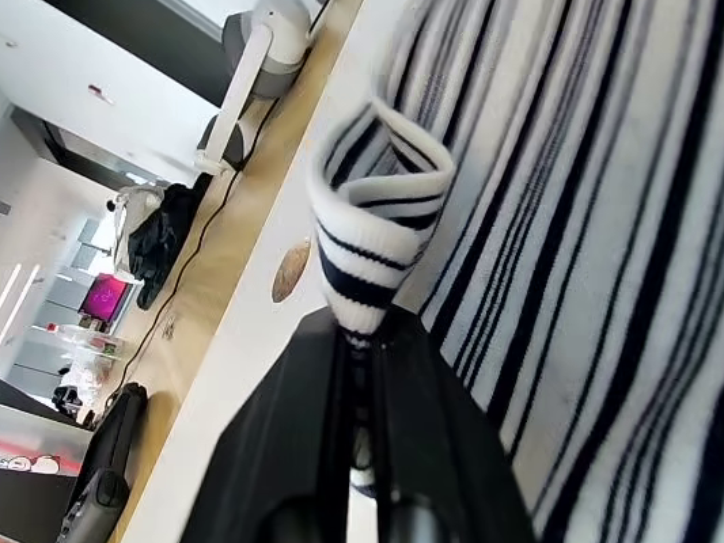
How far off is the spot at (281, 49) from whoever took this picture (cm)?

54.3

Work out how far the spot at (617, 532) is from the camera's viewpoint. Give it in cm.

7.7

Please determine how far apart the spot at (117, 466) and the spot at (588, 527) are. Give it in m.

0.455

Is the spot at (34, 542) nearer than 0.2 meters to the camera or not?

No

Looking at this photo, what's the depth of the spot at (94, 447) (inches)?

19.2

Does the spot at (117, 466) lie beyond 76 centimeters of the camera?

No

